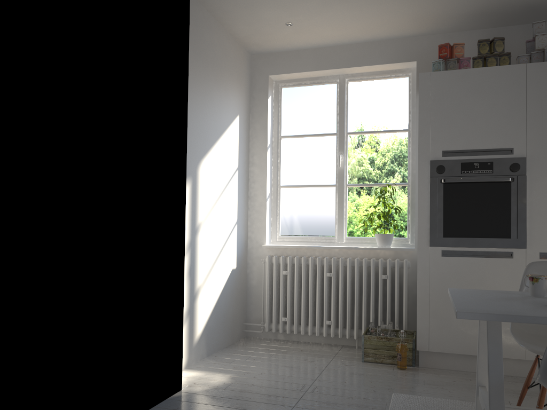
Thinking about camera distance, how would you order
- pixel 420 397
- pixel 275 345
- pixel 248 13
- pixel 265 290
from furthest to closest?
pixel 265 290 → pixel 275 345 → pixel 248 13 → pixel 420 397

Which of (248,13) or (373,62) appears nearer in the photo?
(248,13)

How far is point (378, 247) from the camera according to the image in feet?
12.9

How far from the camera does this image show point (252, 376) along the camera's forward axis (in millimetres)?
3067

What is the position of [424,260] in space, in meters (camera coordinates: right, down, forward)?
(1.07, 0.26, 3.34)

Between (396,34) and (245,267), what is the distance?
7.70 feet

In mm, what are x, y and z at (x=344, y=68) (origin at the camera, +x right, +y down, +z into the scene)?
(610, -1340, 4078)

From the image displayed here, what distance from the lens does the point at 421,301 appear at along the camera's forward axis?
3334 millimetres

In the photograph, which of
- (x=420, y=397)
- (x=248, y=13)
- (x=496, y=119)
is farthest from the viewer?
(x=248, y=13)

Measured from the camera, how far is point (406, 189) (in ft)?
40.4

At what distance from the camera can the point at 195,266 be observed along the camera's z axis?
3351mm

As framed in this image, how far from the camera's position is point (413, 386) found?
9.58 feet

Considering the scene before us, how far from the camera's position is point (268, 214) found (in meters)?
4.33

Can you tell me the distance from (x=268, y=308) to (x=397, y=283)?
1.10m

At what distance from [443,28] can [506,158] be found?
1262 mm

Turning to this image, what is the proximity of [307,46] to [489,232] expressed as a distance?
86.0 inches

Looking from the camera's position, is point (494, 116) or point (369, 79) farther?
point (369, 79)

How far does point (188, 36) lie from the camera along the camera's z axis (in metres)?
2.83

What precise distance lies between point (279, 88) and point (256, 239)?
1432 millimetres

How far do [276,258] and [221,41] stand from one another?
71.7 inches

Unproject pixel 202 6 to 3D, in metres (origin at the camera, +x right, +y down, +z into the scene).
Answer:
(-0.52, -1.57, 3.43)

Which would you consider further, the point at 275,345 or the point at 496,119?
the point at 275,345

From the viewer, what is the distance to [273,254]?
423 centimetres
